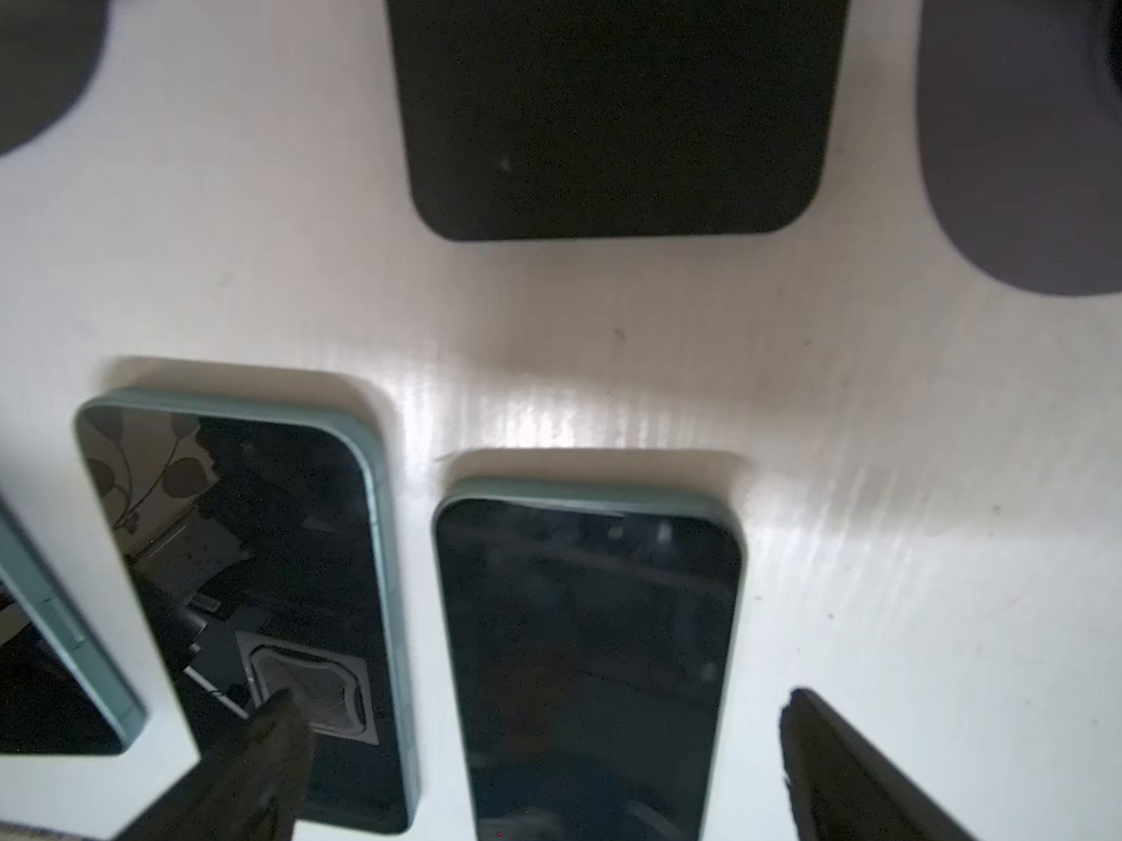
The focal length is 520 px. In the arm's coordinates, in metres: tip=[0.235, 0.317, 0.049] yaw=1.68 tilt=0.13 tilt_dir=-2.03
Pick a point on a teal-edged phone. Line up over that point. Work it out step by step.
Teal-edged phone: at (244, 489)
Spot straight below the gripper: (555, 586)
Error right in the picture ≈ -0.074 m
Error up in the picture ≈ 0.021 m
Picture right, in the arm's axes = (cos(yaw), sin(yaw)) = (cos(1.68), sin(1.68)) = (-0.109, 0.994)
Picture up, in the arm's axes = (-sin(yaw), cos(yaw)) = (-0.994, -0.109)
Move = error right × picture right + error up × picture up = -0.074 × (-0.109, 0.994) + 0.021 × (-0.994, -0.109) = (-0.013, -0.076) m
Target = tip + move = (0.235, 0.317) + (-0.013, -0.076) = (0.222, 0.241) m
Length of the move = √((-0.013)² + (-0.076)²) = 0.077 m
Already lined up (within 0.02 m)? 0.077 ≥ 0.02, so no
